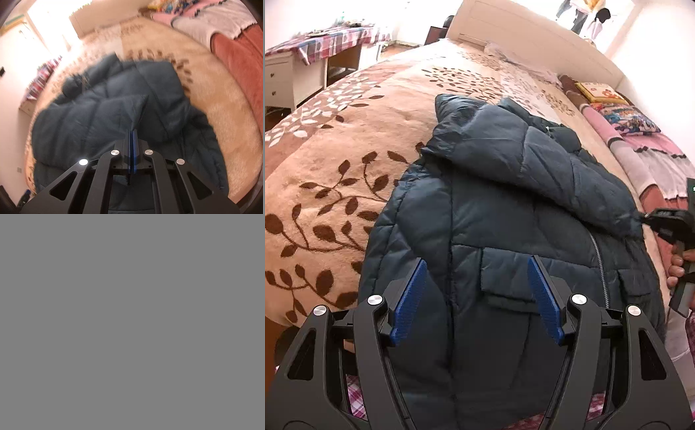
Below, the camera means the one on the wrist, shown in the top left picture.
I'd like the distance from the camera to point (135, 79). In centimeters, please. 21.3 centimeters
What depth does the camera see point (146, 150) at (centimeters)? 7.9 centimeters
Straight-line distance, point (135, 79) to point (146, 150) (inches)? 6.5 inches
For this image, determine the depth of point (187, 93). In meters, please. 0.209 meters
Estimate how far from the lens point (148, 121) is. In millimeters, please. 161 millimeters
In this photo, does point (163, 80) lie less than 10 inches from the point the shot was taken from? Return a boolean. true
